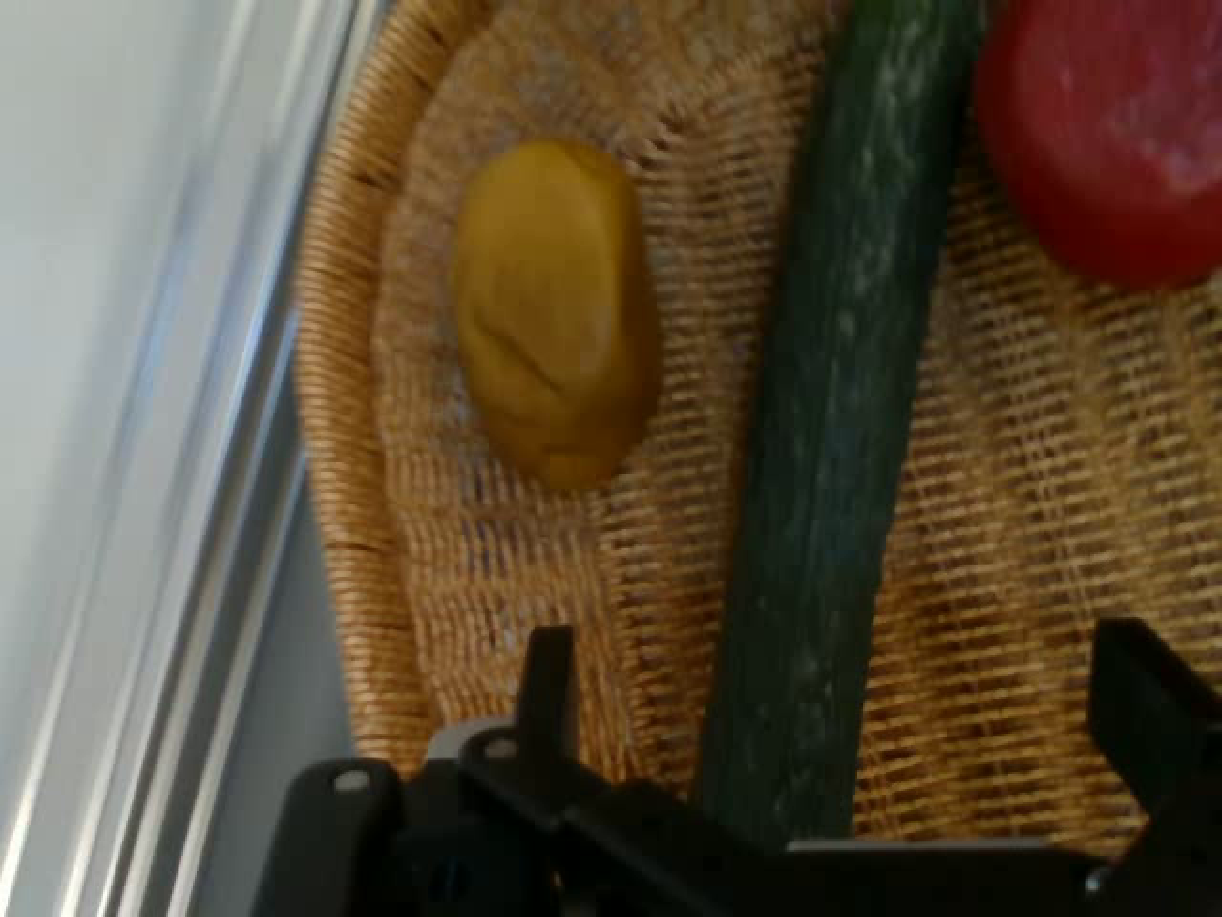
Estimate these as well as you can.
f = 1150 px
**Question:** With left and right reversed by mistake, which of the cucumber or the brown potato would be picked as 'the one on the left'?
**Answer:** the cucumber

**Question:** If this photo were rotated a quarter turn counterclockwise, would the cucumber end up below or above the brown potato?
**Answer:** above

